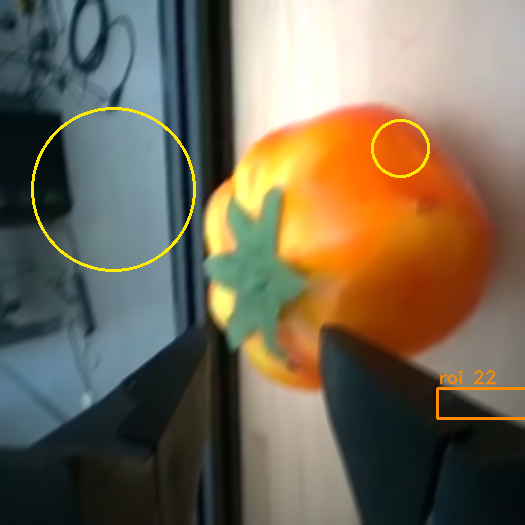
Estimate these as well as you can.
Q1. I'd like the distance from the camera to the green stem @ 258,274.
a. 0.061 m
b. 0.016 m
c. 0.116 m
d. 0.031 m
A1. c.

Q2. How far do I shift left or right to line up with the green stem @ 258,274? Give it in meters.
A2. Left: 0.003 m.

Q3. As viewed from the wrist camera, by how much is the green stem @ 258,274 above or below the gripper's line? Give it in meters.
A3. Up: 0.014 m.

